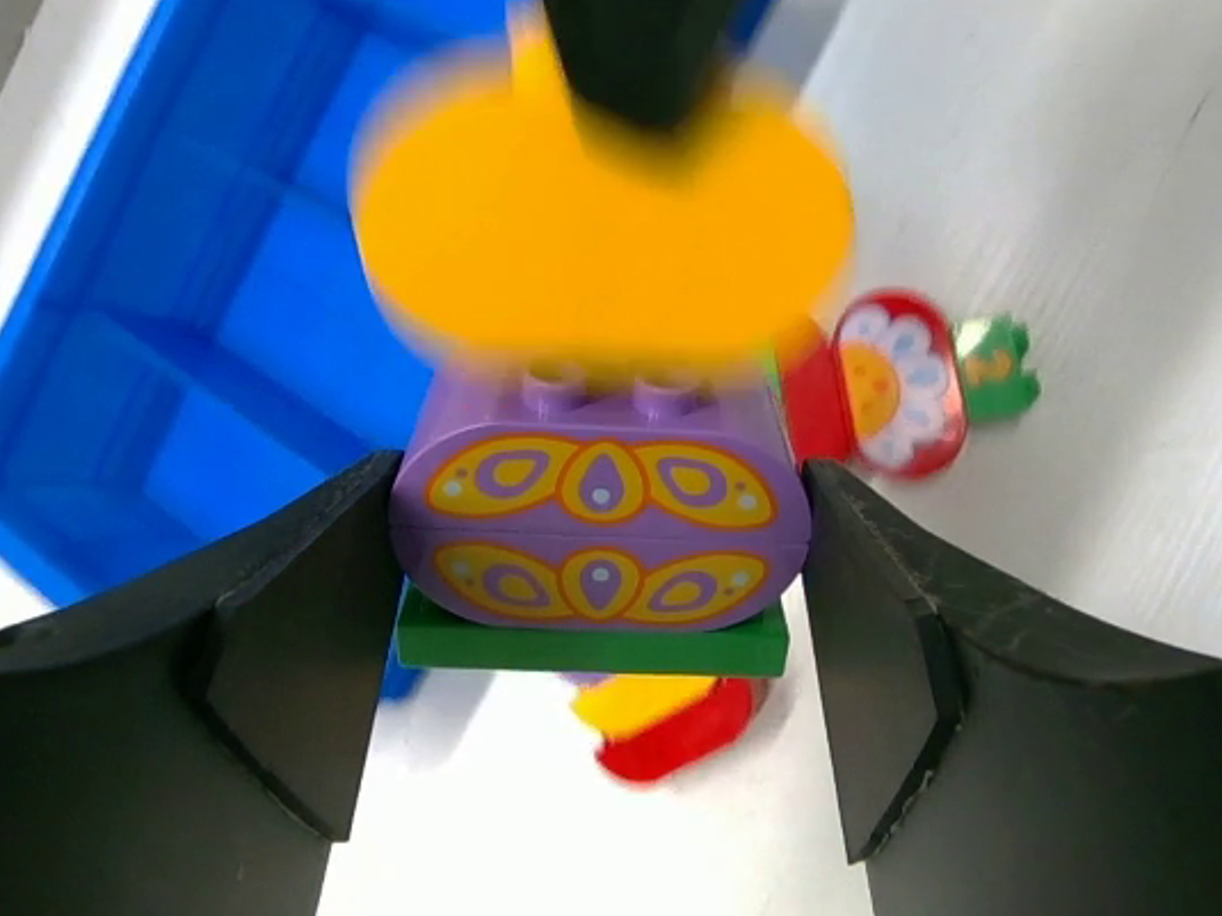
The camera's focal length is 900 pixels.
straight-line distance the purple lego @ (558,503) to the blue tray @ (193,362) ... 12 in
closer one (the purple lego @ (558,503), the blue tray) ... the purple lego
